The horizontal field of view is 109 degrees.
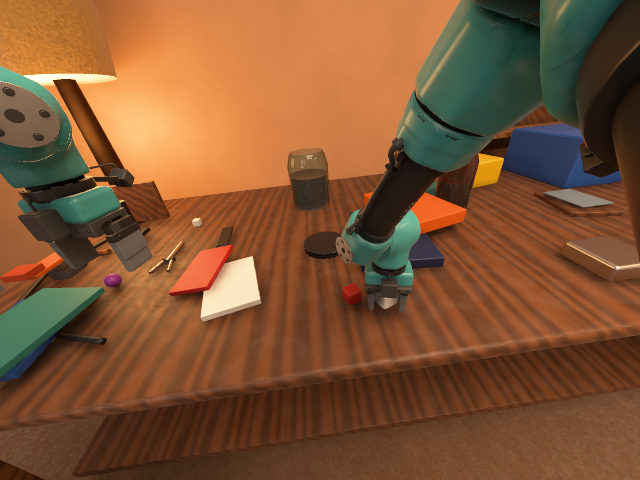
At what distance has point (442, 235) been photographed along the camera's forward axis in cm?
82.5

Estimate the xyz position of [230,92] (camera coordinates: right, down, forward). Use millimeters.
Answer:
(-493, -812, 1272)

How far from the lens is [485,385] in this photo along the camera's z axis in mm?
905

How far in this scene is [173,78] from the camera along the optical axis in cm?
121.8

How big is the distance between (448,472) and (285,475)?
0.619 metres

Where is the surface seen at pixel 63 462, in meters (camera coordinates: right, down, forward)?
(-1.111, 0.964, 1.001)

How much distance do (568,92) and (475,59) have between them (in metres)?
0.084

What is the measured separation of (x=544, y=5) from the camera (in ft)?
0.235

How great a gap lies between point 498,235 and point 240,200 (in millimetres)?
1221

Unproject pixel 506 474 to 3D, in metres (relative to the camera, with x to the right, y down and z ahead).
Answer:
(0.684, 0.860, 0.848)

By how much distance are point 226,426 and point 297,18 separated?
183.6cm

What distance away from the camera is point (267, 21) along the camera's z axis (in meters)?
1.140

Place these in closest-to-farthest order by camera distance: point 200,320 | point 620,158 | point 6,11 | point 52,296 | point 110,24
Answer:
point 620,158 → point 200,320 → point 52,296 → point 6,11 → point 110,24

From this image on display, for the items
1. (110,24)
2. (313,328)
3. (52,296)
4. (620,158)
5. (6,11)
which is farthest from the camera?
(110,24)

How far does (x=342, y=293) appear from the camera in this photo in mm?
601

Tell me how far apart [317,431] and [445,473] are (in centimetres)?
51.4

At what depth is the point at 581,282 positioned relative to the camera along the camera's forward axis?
582 mm

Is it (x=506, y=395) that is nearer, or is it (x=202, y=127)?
(x=506, y=395)

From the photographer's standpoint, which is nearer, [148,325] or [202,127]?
[148,325]

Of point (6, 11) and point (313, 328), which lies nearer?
point (313, 328)

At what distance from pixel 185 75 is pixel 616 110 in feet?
5.333

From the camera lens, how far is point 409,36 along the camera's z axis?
122.3 centimetres

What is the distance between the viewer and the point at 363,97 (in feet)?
4.414
